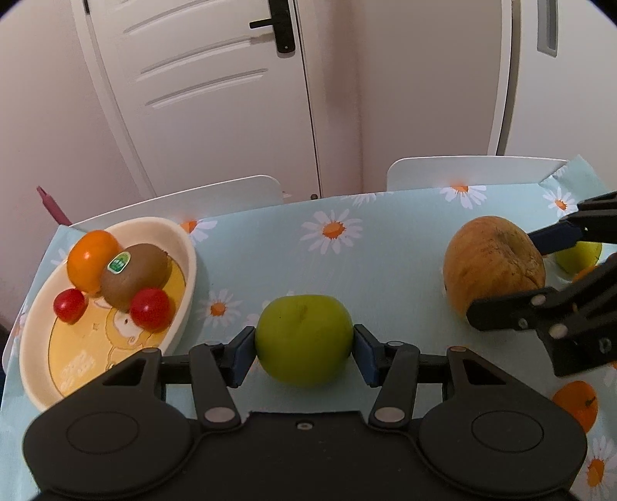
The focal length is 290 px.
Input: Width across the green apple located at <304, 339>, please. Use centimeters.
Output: 5 cm wide.
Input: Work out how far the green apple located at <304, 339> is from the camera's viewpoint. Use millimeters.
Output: Looks like 125 mm.
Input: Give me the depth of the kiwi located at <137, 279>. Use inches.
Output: That's 8 in.
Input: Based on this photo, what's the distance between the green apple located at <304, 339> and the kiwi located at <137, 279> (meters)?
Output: About 0.15 m, straight-line.
